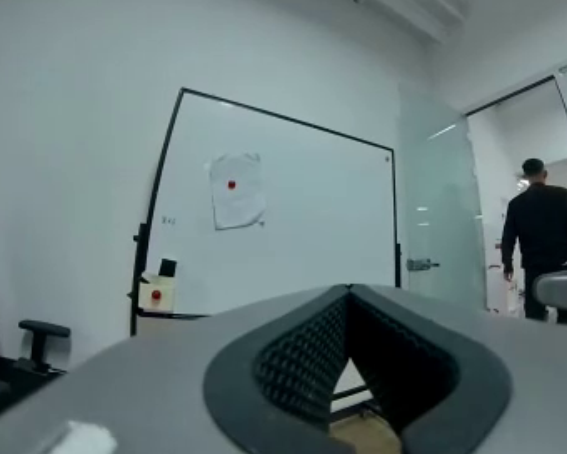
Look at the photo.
Next, the distance between pixel x=284, y=244 and pixel x=494, y=217. Report lengths in meters. -> 2.03 m
how far is pixel x=482, y=297 from pixel x=312, y=147 in real life
Report lengths in meters. -> 1.87 m
Camera-to-pixel x=229, y=261 range in meters? -> 1.05 m
